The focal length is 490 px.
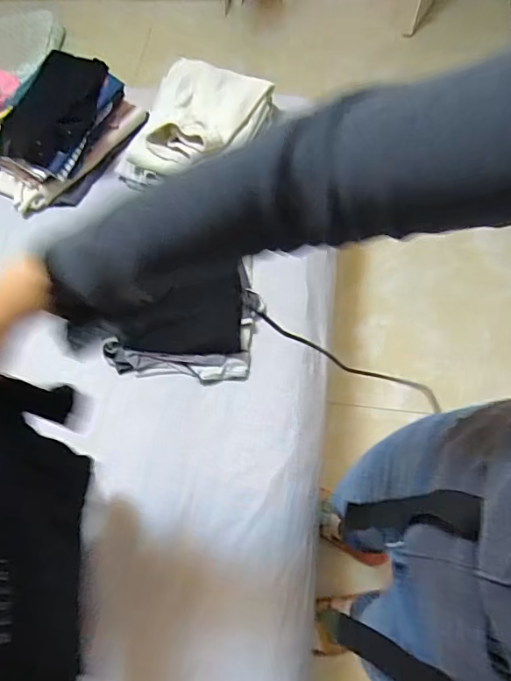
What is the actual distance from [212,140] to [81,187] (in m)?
0.330

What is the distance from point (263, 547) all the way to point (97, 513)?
0.277 m

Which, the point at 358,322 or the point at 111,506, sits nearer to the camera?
the point at 111,506

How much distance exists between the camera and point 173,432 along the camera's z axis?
860 mm

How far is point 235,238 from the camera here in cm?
31.2

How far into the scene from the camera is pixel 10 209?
3.705 feet

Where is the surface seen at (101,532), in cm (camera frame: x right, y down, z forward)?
(-24.0, 29.7, 75.6)

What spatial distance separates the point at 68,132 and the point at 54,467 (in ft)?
2.613

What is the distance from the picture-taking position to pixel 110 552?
750 millimetres

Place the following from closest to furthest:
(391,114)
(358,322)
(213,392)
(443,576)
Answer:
(391,114) < (443,576) < (213,392) < (358,322)

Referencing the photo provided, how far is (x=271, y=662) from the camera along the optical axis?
29.78 inches

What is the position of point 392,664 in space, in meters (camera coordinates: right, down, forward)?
(0.131, 0.315, 0.508)

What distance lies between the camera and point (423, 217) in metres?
0.272

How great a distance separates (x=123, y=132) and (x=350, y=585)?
1248 mm

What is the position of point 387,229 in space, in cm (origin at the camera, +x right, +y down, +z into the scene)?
(7.5, -6.4, 28.9)

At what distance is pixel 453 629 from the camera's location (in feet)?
1.353

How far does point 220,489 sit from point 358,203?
67.6cm

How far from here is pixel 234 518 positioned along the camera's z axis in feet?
2.753

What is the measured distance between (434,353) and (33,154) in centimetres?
117.5

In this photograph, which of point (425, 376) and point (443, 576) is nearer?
point (443, 576)

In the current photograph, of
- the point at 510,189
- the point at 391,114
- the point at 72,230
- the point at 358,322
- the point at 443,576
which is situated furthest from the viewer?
the point at 358,322

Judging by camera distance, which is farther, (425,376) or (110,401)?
(425,376)

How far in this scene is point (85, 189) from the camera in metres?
1.124
